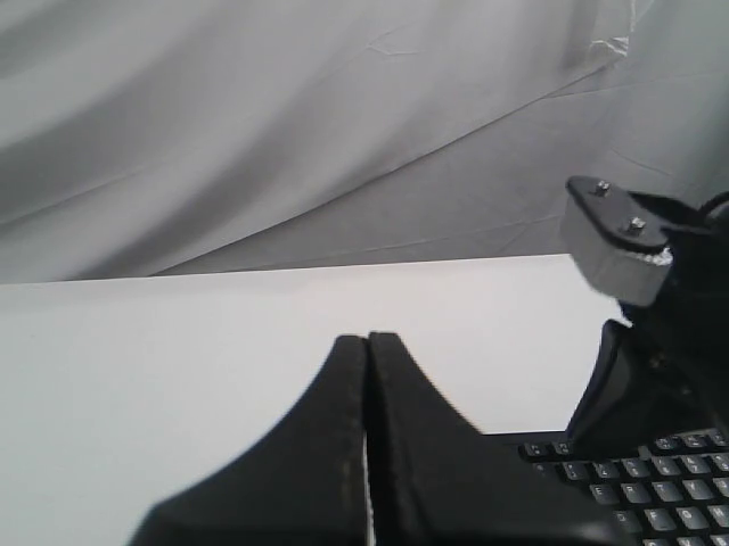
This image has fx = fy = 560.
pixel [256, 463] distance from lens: 6.7 cm
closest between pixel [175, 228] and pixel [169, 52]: pixel [169, 52]
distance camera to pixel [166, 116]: 69.3 cm
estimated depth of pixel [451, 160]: 71.1 cm
